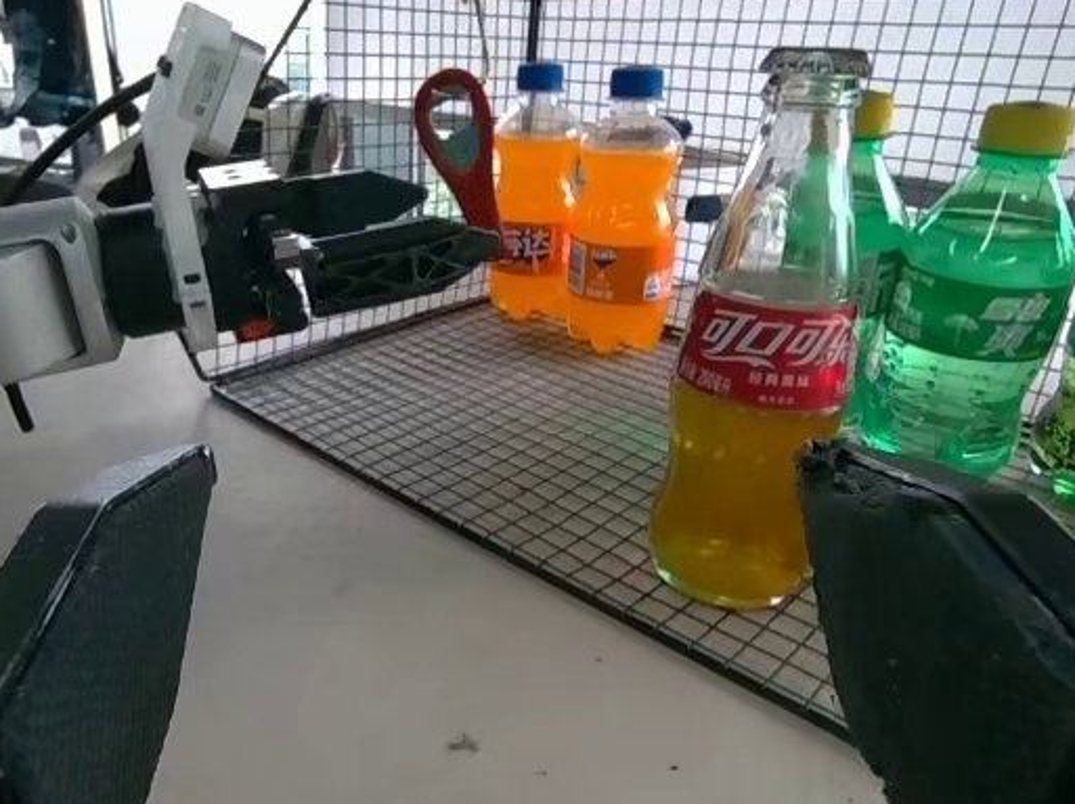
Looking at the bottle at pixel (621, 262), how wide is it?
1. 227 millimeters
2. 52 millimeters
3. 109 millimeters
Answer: 2
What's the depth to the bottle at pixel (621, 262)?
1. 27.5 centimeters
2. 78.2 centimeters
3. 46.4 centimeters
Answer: 3
